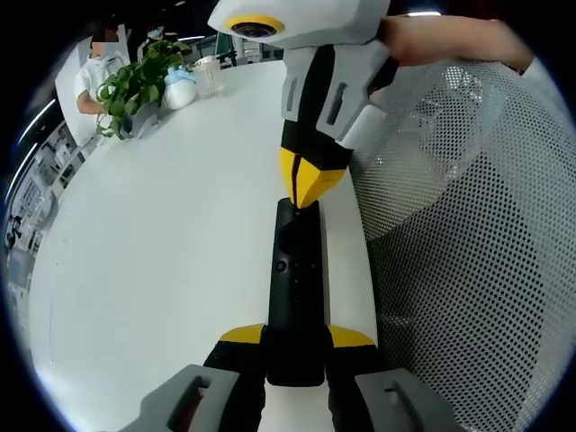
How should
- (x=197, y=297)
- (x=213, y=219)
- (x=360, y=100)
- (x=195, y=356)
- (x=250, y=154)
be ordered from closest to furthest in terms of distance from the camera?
(x=360, y=100) → (x=195, y=356) → (x=197, y=297) → (x=213, y=219) → (x=250, y=154)

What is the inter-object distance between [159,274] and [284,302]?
0.427ft

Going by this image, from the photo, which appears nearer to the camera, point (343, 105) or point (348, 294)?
point (343, 105)

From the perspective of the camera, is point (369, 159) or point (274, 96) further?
point (274, 96)

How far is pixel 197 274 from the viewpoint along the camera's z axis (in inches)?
5.82

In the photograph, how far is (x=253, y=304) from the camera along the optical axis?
0.14 m

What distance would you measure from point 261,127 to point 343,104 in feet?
0.78

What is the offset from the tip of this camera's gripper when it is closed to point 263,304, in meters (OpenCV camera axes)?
(-0.023, 0.005, 0.009)

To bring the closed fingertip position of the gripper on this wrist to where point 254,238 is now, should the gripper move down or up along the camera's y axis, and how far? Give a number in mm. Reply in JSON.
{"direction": "up", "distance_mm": 43}

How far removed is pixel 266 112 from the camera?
31.3cm

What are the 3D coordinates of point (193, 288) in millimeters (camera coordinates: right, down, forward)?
(-90, 50, 141)

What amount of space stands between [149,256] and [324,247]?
181 millimetres

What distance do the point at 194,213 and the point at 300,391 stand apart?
19.4cm

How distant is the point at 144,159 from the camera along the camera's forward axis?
0.881ft

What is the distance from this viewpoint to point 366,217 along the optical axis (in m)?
0.19

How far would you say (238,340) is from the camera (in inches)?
3.19

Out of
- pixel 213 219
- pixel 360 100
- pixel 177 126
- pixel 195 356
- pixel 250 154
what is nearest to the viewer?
pixel 360 100

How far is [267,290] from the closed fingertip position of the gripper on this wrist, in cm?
2.6

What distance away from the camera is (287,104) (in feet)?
0.40

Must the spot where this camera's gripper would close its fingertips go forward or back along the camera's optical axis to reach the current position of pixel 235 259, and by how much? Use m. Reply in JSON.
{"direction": "forward", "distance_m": 0.031}

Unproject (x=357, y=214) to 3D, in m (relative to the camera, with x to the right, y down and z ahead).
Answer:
(0.057, -0.016, 0.176)

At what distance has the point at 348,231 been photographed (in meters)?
0.17

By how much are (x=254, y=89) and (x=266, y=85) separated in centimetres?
5.3

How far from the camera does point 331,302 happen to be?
0.13m

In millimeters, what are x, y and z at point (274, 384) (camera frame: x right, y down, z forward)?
(-16, 102, 95)

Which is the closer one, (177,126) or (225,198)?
(225,198)

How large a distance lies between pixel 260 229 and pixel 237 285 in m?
0.06
